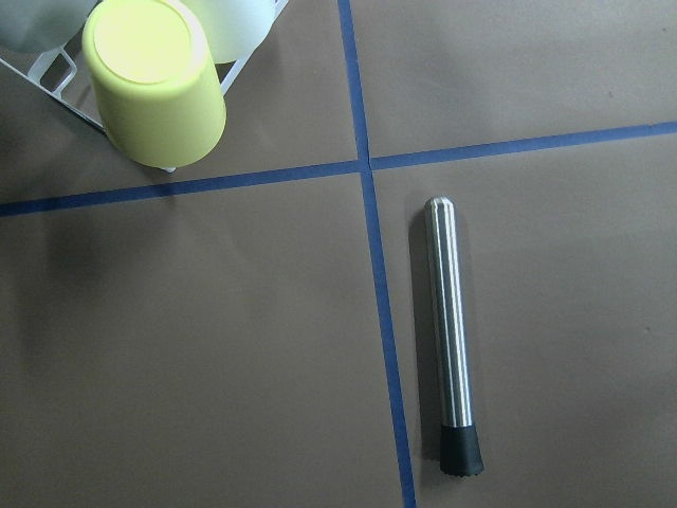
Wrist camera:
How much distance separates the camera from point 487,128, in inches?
Its depth is about 15.4 in.

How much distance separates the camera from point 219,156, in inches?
Its depth is about 15.2 in.

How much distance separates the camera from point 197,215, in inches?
Its depth is about 15.1 in.

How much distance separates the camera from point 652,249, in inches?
Its depth is about 15.4 in.

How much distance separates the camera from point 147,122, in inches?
Its depth is about 9.9 in.

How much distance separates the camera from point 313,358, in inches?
Its depth is about 15.1 in.

